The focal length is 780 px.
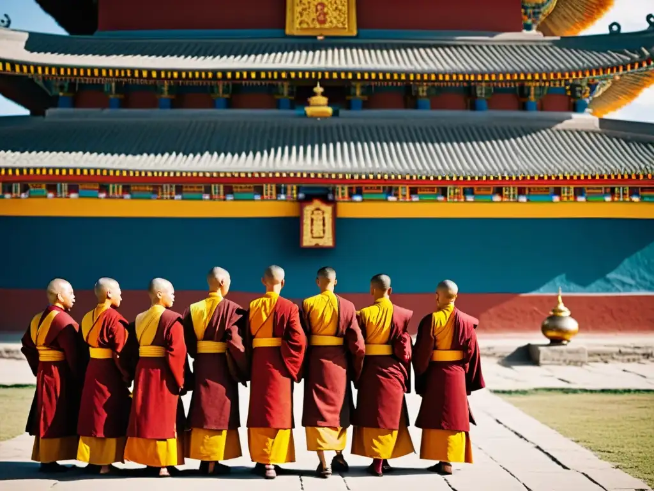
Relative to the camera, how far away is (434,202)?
15.1 m

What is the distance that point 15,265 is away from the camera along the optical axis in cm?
1495

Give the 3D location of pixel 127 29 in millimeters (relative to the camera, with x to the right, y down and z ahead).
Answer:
(-4573, -4939, 17812)

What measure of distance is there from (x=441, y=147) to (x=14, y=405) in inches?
371

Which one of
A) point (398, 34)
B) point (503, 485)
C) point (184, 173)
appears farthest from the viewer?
point (398, 34)

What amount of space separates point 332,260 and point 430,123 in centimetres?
387

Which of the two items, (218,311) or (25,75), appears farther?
(25,75)

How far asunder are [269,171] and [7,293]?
5589mm

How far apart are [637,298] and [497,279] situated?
9.04 feet

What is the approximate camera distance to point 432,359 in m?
6.75

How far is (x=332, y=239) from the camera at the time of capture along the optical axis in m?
14.7

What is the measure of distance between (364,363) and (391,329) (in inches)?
15.2

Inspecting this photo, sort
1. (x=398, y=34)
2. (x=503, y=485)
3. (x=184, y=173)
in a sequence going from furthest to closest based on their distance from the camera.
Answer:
(x=398, y=34) → (x=184, y=173) → (x=503, y=485)

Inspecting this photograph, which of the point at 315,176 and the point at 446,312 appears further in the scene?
the point at 315,176

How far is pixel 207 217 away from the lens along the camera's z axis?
1496 centimetres

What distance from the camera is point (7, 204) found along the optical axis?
49.2 ft

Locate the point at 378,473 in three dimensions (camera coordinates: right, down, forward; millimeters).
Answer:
(431, 1908, 6516)

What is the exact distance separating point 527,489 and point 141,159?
34.3ft

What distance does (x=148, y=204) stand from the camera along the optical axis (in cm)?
1498

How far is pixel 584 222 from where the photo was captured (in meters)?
15.2

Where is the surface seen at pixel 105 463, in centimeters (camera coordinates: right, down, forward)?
(-184, 181, 645)

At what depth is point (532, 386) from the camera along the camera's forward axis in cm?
1095

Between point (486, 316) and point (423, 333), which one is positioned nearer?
point (423, 333)
